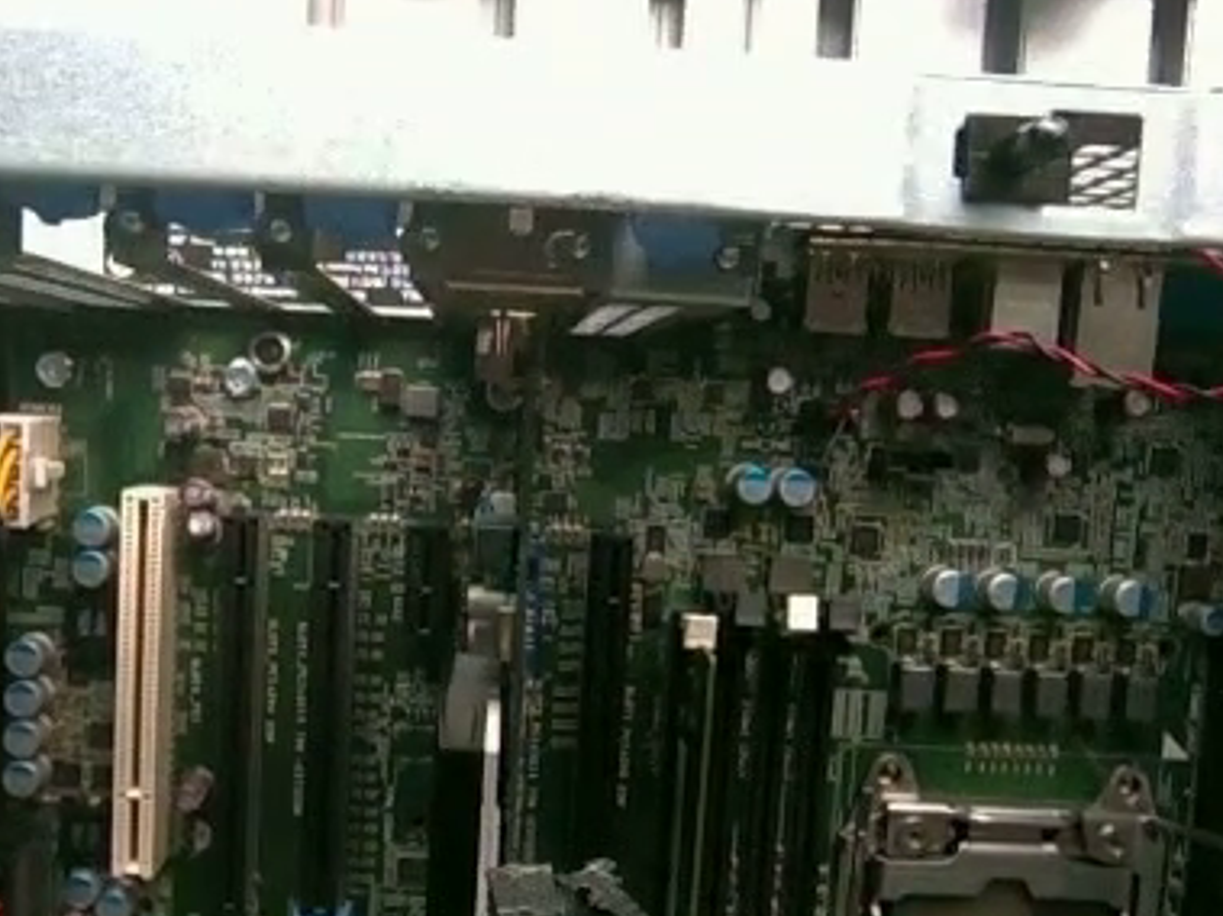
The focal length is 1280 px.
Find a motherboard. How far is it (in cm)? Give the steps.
Position in the image: (805, 637)
Endpoints: (7, 663), (1198, 689)
Apparent span = √((1198 − 7)² + (689 − 663)²) = 1191 px
Real span ≈ 27.0 cm
Depth = focal length × real span ÷ apparent span = 1280 × 27.0 ÷ 1191 = 29.0 cm
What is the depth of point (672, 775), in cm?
28.9
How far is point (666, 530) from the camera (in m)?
0.286
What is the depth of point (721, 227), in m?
0.164
